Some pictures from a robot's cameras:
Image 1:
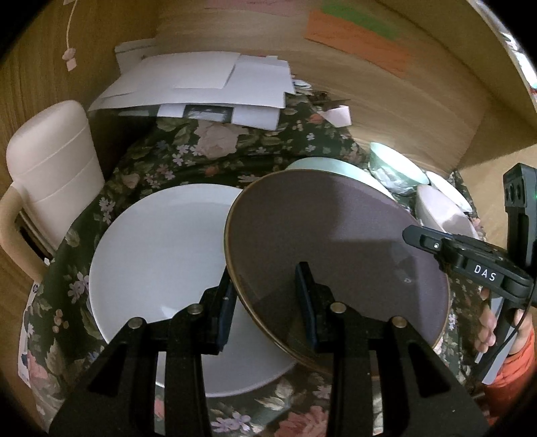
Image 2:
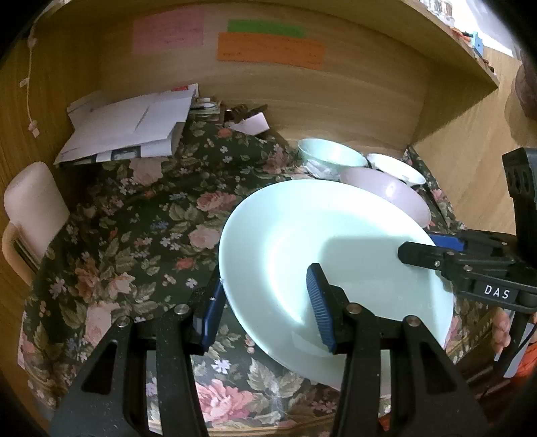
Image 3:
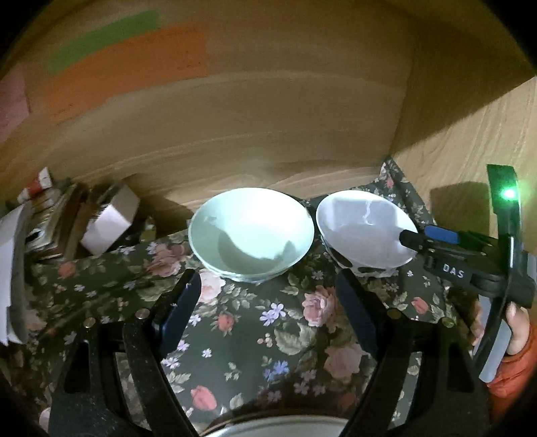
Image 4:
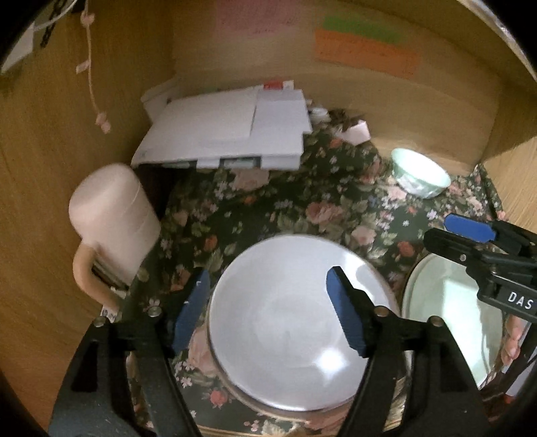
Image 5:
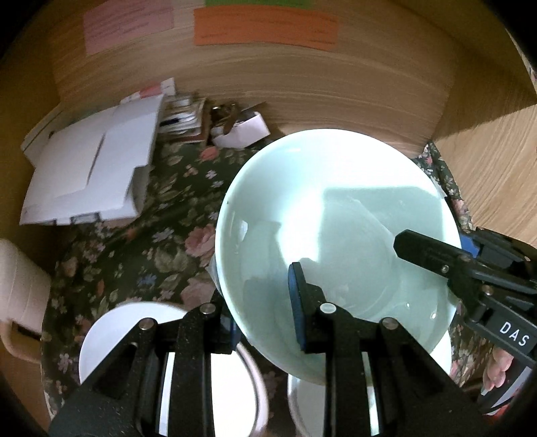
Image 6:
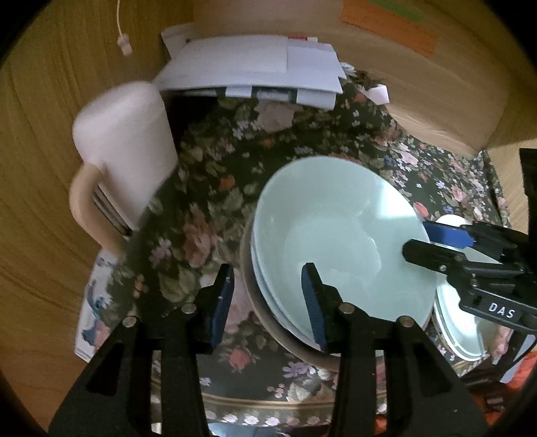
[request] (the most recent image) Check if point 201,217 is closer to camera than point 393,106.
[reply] yes
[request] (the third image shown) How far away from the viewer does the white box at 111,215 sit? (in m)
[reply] about 0.166m
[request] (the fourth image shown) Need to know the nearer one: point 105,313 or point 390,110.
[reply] point 105,313
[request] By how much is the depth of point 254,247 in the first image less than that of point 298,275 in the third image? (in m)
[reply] 0.112m
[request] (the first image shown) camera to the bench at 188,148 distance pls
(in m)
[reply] about 0.207m
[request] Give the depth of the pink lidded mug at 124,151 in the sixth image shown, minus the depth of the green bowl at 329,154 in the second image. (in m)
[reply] -0.323m
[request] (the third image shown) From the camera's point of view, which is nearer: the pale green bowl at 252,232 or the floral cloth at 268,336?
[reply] the floral cloth
